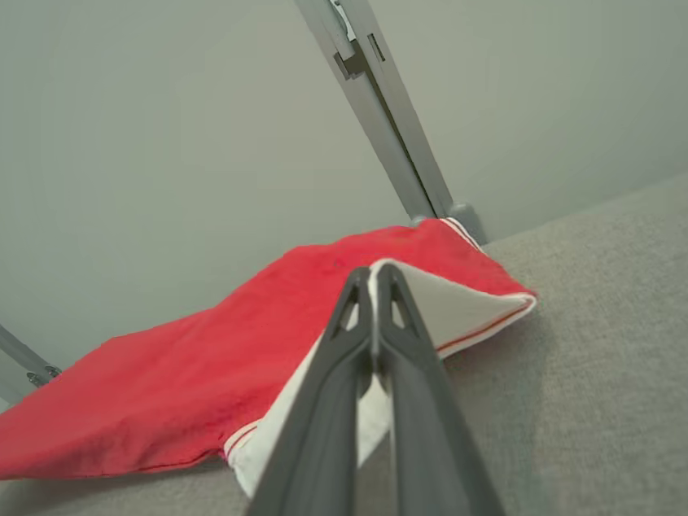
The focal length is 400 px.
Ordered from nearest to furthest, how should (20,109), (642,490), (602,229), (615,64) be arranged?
(642,490)
(602,229)
(615,64)
(20,109)

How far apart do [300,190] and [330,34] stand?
0.751ft

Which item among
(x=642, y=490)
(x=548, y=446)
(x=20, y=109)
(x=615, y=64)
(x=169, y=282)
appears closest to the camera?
(x=642, y=490)

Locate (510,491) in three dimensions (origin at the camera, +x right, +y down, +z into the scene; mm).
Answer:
(61, 87, 147)

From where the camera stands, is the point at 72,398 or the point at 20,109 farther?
the point at 20,109

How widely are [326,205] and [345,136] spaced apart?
0.12m

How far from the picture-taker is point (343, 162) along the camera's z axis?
0.60 metres

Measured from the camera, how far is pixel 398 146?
57.7 cm

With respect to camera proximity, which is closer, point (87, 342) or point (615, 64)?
point (615, 64)

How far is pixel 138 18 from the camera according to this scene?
0.52 m

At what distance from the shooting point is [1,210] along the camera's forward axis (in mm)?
743

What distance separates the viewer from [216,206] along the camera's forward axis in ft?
2.22

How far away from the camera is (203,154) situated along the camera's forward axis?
2.048 feet

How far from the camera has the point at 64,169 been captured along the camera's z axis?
2.212ft

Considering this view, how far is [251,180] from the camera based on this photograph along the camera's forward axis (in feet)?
2.10

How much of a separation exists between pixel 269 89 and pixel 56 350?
0.85 meters

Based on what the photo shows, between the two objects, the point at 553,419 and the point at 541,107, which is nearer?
the point at 553,419

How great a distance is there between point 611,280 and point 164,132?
2.014 feet

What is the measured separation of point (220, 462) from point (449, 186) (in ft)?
1.58

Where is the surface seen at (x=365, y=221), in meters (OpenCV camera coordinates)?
(0.035, -0.059, 0.654)

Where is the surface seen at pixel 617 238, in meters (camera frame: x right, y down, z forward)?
(0.159, -0.011, 0.224)

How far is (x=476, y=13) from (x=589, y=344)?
433 mm

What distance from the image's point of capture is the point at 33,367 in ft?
3.23
